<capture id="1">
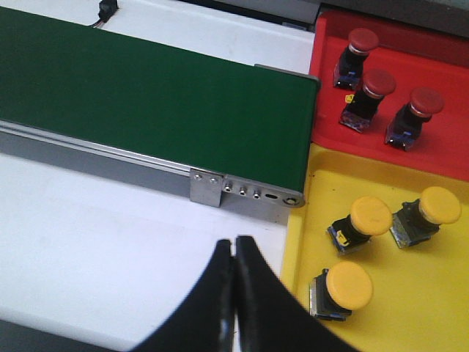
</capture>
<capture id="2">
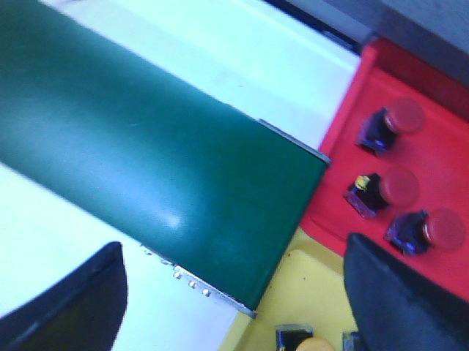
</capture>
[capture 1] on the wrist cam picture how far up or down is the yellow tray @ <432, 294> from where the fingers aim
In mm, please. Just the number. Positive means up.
-179
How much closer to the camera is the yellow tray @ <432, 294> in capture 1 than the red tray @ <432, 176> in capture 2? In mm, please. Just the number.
66
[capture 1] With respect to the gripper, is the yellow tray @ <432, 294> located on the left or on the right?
right
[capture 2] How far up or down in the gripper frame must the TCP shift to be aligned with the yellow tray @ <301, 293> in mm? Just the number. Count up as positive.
-187
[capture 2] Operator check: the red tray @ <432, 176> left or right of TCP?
right
